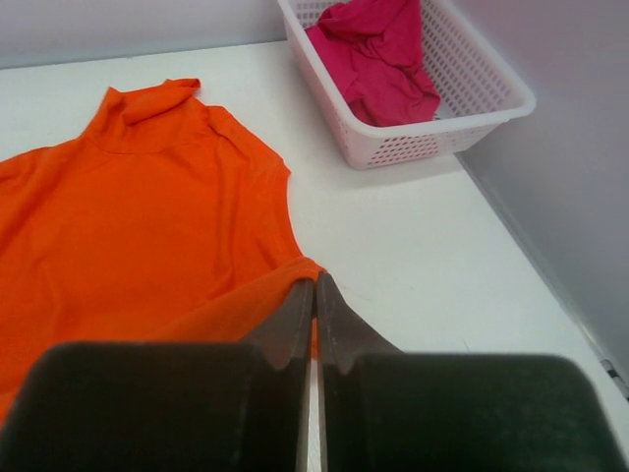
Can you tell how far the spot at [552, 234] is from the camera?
20 in

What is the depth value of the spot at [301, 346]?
3 in

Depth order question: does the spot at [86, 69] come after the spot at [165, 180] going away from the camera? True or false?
true

